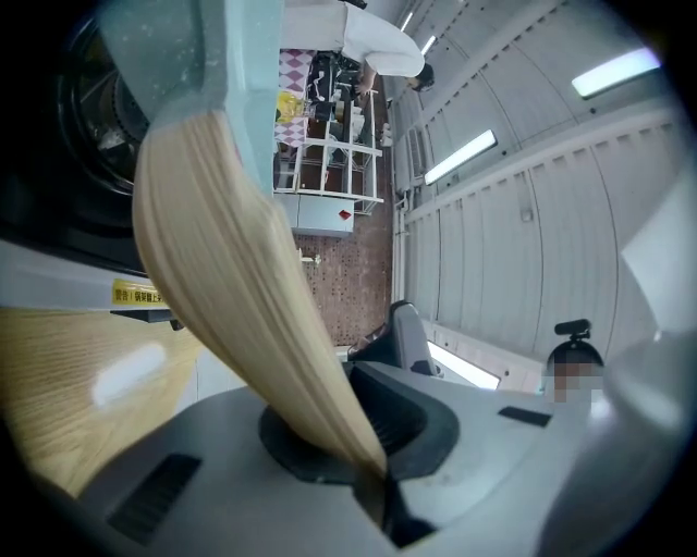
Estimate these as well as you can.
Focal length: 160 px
In three-dimensional space, how far apart are pixel (x=435, y=294) and pixel (x=316, y=200)? ~2.34 meters
How far off is pixel (x=290, y=160) from whoever took this picture? The depth is 2.59 meters.
How far does pixel (x=309, y=163) lie from the point of view of this shot? Roughly 2.67 meters.
quick q: pixel (x=316, y=200) under 4.8 meters from the cam? Yes
Is pixel (x=359, y=176) or is pixel (x=435, y=294) the farther one from the camera? Pixel (x=359, y=176) is deeper.
